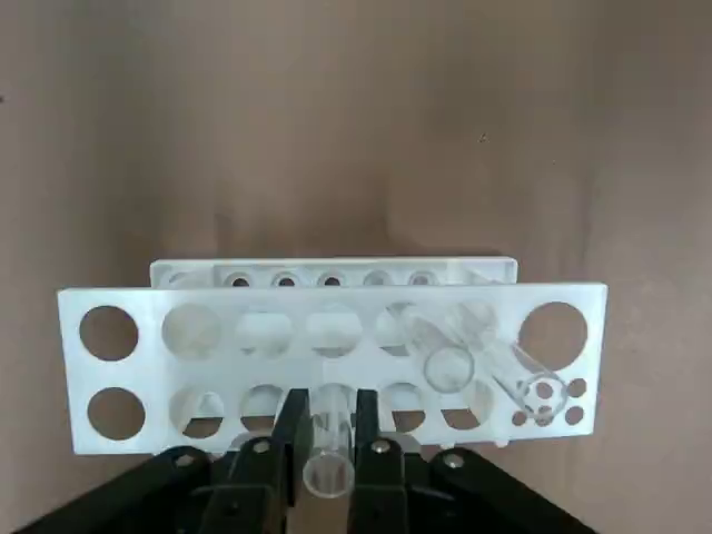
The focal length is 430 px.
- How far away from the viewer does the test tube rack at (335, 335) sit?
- 18.0 cm
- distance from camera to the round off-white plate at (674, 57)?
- round off-white plate not found
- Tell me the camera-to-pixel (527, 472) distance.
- 29.3 cm
